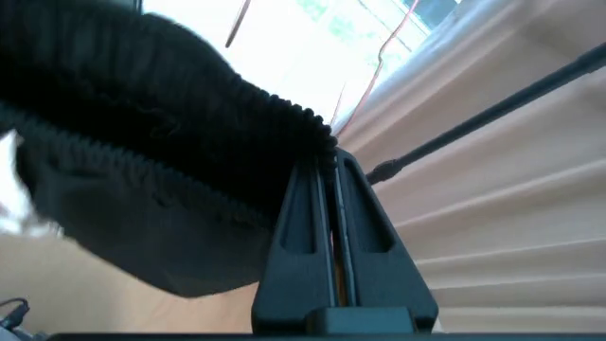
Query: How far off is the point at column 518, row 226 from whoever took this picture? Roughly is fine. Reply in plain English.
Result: Maybe 82cm.
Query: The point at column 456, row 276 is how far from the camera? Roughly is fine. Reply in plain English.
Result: The depth is 109cm.
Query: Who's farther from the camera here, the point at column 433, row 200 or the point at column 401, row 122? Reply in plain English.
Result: The point at column 433, row 200, it's more distant.
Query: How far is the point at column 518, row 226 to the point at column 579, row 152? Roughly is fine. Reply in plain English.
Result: It comes to 28cm.
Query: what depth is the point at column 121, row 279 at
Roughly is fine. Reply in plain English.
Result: That's 100cm.
